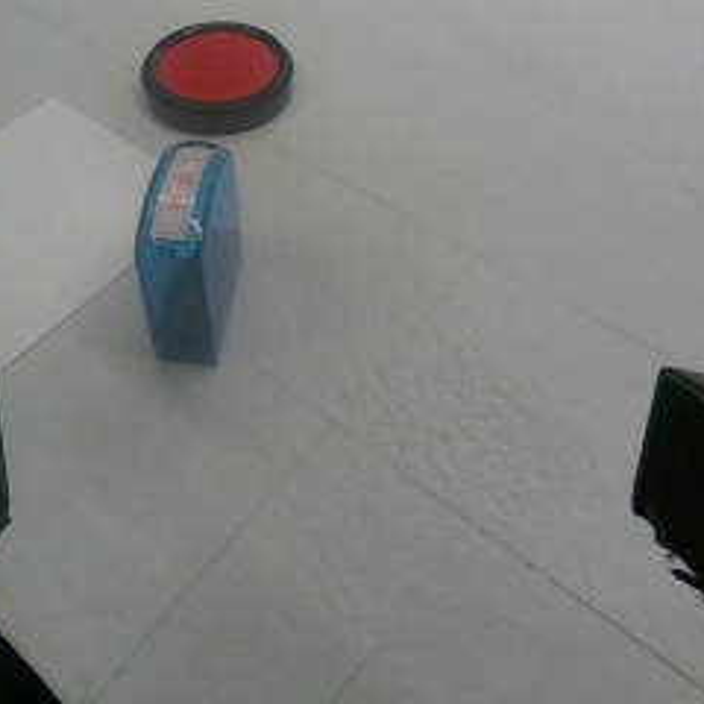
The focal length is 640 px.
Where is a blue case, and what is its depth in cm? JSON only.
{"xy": [189, 212], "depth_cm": 17.7}
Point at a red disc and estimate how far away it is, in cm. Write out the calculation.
Pixel: (215, 66)
Edges: (156, 67), (277, 67)
Span in the image = 277 − 156 = 121 px
Physical span ≈ 5.5 cm
Distance = focal length × physical span ÷ span in the image = 640 × 5.5 ÷ 121 = 29.1 cm
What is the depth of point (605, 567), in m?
0.178
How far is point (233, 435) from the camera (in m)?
0.204
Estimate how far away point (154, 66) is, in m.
0.291
